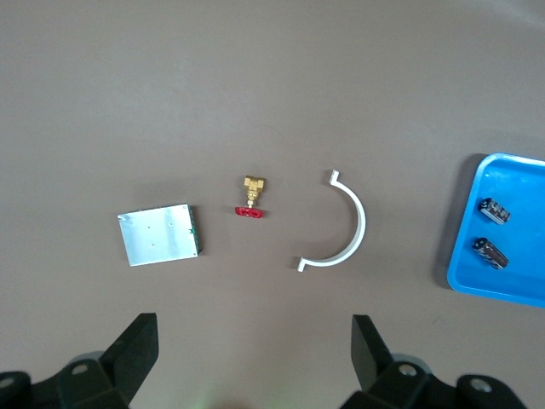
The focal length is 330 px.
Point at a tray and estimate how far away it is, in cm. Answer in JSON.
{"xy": [512, 179], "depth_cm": 60.5}
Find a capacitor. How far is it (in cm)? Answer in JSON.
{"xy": [483, 246], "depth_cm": 60.4}
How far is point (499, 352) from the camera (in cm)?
66.7
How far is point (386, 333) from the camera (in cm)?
66.3
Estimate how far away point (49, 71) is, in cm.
58.6
